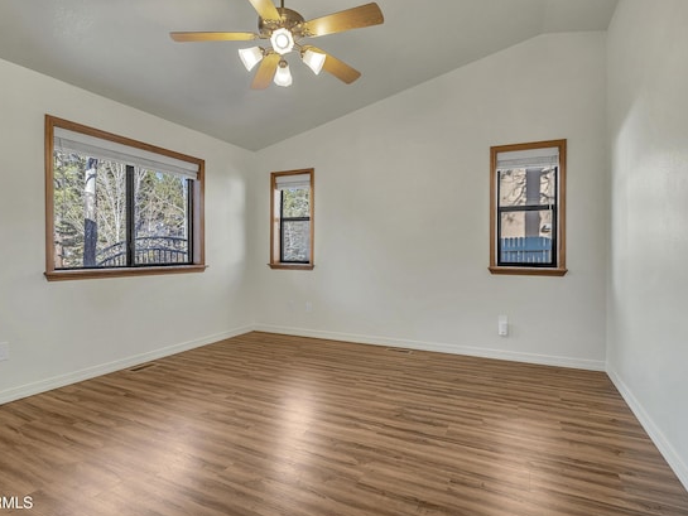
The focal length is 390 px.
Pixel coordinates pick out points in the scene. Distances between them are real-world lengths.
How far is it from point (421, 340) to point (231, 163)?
10.7 ft

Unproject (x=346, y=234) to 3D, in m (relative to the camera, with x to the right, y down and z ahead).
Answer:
(0.03, -0.30, 4.86)

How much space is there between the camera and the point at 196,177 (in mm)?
4608

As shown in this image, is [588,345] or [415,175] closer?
[588,345]

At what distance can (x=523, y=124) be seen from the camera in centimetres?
392

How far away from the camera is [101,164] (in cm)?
372

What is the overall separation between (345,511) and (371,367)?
2.13 meters

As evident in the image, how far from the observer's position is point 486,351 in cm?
412

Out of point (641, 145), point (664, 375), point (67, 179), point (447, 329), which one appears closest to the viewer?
point (664, 375)

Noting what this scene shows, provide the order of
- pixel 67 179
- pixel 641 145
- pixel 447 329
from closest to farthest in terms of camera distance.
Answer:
pixel 641 145 < pixel 67 179 < pixel 447 329

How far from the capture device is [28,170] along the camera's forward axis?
9.99 feet

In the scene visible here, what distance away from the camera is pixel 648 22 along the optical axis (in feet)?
8.13

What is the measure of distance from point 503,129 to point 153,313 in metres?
4.08

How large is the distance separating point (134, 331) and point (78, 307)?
0.62 meters

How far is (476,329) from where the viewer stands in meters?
4.17

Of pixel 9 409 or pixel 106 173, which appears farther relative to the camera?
pixel 106 173

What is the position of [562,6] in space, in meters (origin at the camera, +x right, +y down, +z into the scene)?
(1.83, -2.11, 3.28)

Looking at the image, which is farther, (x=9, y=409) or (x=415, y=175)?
(x=415, y=175)

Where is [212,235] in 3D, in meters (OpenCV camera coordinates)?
(-1.61, -0.28, 4.83)

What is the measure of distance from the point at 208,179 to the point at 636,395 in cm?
460

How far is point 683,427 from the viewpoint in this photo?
6.31 feet

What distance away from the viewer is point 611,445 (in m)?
2.25

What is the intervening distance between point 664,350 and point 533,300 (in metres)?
1.74
